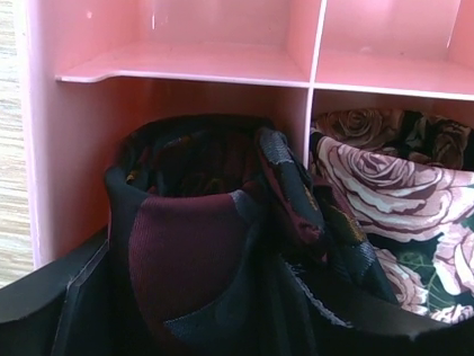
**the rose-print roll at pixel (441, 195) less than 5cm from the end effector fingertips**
No

